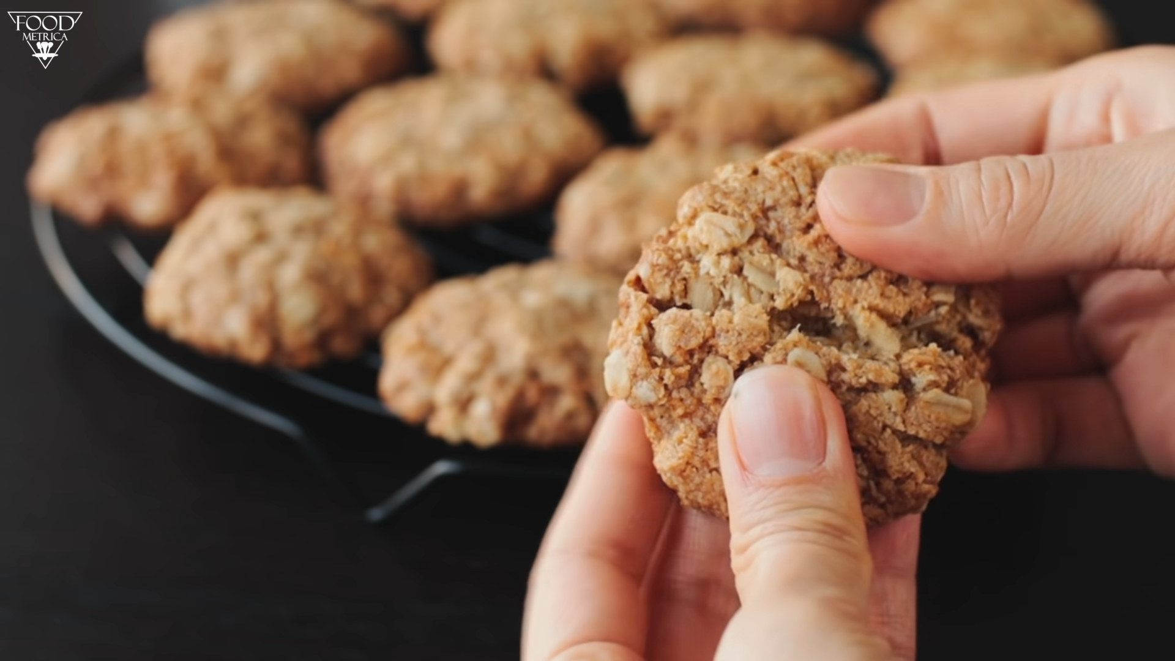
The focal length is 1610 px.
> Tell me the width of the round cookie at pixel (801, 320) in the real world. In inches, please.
2.4
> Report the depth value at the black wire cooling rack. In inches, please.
14.9
